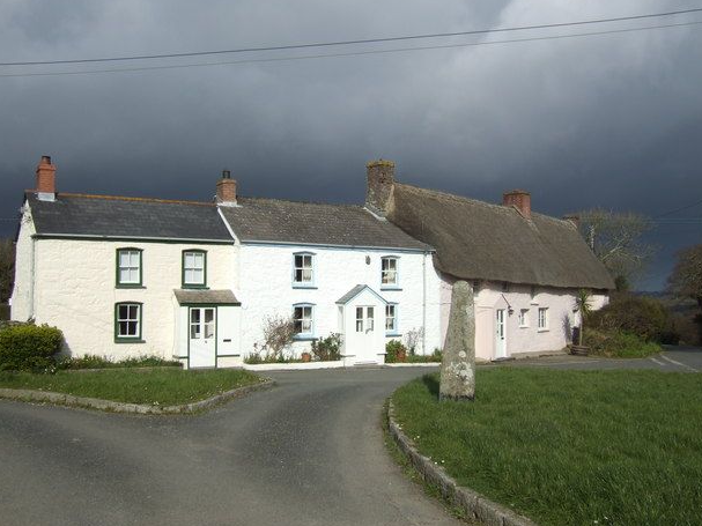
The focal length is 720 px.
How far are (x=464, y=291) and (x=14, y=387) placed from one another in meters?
11.4

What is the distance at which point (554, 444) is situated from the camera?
923 centimetres

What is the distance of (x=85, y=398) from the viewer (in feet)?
50.5

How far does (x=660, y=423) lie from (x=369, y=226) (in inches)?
870

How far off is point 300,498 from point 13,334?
54.7 feet

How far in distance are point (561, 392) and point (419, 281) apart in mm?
16910

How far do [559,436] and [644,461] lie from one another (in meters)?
1.57

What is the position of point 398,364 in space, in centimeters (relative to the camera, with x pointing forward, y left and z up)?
(2894, -189, -406)

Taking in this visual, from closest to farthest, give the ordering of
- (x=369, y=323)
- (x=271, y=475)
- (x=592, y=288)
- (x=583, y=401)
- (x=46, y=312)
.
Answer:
(x=271, y=475)
(x=583, y=401)
(x=46, y=312)
(x=369, y=323)
(x=592, y=288)

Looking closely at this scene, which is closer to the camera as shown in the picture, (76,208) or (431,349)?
(76,208)

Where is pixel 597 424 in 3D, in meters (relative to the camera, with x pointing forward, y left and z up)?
(10.72, -3.64, -2.39)

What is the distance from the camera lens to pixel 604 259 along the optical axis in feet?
212

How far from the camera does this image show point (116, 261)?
25.1 meters

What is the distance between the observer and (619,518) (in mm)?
6265

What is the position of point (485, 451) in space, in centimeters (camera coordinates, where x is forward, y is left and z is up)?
(887, -164, -230)

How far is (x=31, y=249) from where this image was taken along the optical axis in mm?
24329

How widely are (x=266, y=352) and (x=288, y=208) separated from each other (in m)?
7.00

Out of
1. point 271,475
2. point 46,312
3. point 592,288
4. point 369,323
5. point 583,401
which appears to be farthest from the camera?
point 592,288

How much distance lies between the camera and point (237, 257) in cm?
2708

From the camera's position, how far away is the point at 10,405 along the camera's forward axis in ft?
51.5

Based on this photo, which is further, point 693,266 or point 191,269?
point 693,266

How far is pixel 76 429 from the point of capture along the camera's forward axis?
12.4 m

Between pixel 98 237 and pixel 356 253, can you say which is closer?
pixel 98 237
